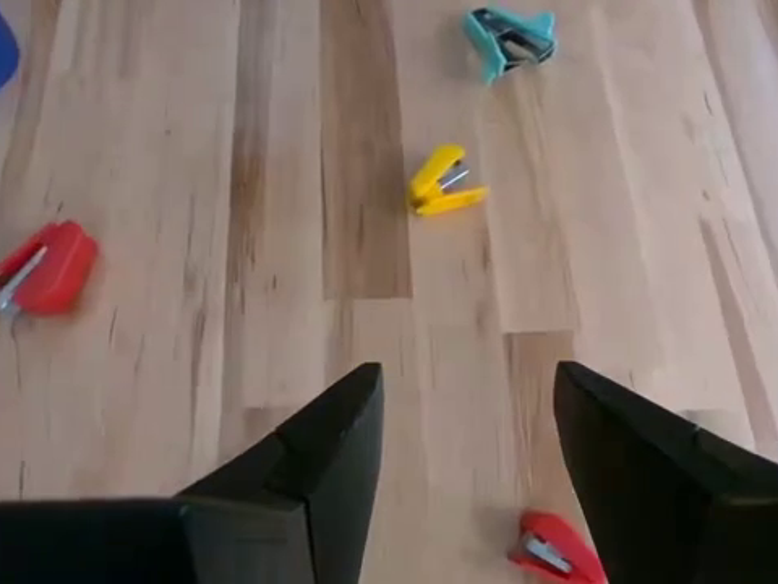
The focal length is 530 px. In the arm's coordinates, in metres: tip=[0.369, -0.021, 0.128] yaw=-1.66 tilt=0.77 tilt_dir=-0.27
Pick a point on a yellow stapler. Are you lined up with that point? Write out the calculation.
Yellow stapler: at (436, 200)
Going straight down, the gripper lands at: (395, 450)
Offset right in the picture ≈ 0.015 m
Offset up in the picture ≈ 0.120 m
Picture right, in the arm's axes = (cos(yaw), sin(yaw)) = (cos(-1.66), sin(-1.66)) = (-0.089, -0.996)
Picture up, in the arm's axes = (-sin(yaw), cos(yaw)) = (0.996, -0.089)
Move = offset right × picture right + offset up × picture up = 0.015 × (-0.089, -0.996) + 0.120 × (0.996, -0.089) = (0.118, -0.026) m
New position = tip + move = (0.369, -0.021) + (0.118, -0.026) = (0.487, -0.047) m
Length of the move = √(0.118² + (-0.026)²) = 0.121 m
Lined up (within 0.02 m)? 0.121 ≥ 0.02, so no
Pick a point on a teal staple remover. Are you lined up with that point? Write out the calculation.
Teal staple remover: at (511, 39)
Going straight down, the gripper lands at: (395, 450)
Offset right in the picture ≈ 0.061 m
Offset up in the picture ≈ 0.238 m
Picture right, in the arm's axes = (cos(yaw), sin(yaw)) = (cos(-1.66), sin(-1.66)) = (-0.089, -0.996)
Picture up, in the arm's axes = (-sin(yaw), cos(yaw)) = (0.996, -0.089)
Move = offset right × picture right + offset up × picture up = 0.061 × (-0.089, -0.996) + 0.238 × (0.996, -0.089) = (0.232, -0.082) m
New position = tip + move = (0.369, -0.021) + (0.232, -0.082) = (0.601, -0.103) m
Length of the move = √(0.232² + (-0.082)²) = 0.246 m
Lined up (within 0.02 m)? 0.246 ≥ 0.02, so no
